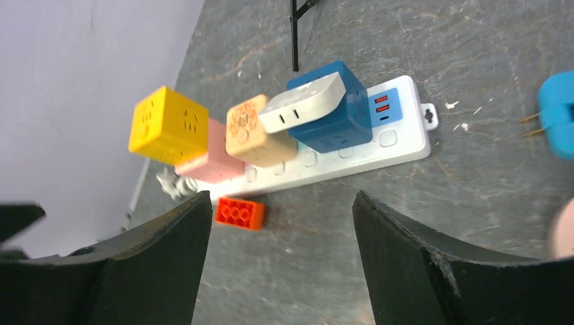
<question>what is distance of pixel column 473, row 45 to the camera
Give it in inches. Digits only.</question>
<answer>10.8</answer>
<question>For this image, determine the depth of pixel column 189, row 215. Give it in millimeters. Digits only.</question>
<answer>113</answer>
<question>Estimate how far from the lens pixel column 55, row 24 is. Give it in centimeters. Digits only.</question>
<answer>48.0</answer>
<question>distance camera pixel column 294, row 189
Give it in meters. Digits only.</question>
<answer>0.355</answer>
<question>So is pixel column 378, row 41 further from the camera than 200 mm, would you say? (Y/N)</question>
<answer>Y</answer>
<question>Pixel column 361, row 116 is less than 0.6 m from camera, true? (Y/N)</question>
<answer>Y</answer>
